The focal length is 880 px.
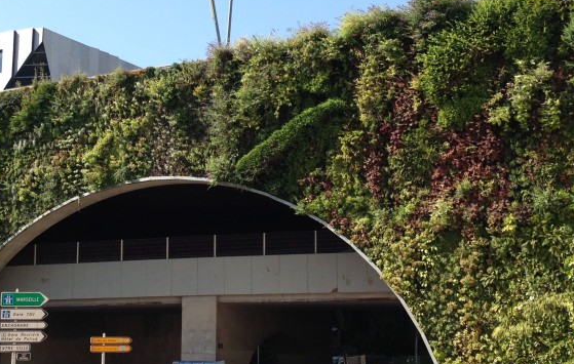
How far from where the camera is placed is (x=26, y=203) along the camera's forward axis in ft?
106

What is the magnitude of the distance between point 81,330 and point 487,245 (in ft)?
79.9

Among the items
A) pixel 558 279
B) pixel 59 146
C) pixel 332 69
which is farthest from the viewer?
pixel 59 146

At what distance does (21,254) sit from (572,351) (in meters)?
22.7

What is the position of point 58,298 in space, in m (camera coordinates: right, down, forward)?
(-9.00, 4.60, 34.83)

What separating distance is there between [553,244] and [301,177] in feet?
25.9

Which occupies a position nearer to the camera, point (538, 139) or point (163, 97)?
point (538, 139)

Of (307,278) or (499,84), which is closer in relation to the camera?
(499,84)

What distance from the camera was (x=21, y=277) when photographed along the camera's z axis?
35072mm

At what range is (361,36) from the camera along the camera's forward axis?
26.4 m

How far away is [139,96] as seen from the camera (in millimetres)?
30808

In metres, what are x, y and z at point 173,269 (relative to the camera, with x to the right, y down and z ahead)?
(-4.27, 3.27, 33.14)

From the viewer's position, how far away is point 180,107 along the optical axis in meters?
29.7

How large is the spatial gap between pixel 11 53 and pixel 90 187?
41549mm

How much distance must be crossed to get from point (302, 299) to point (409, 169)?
8.11 meters

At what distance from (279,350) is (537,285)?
72.1ft

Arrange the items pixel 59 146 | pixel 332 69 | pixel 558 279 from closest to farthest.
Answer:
pixel 558 279, pixel 332 69, pixel 59 146

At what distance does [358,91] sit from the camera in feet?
86.2

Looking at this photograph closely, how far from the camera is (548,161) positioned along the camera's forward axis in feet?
76.7

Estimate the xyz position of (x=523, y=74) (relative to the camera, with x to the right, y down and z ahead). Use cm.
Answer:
(645, -294, 2383)

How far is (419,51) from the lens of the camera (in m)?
25.4

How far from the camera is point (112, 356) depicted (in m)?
43.0

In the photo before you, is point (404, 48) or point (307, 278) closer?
point (404, 48)
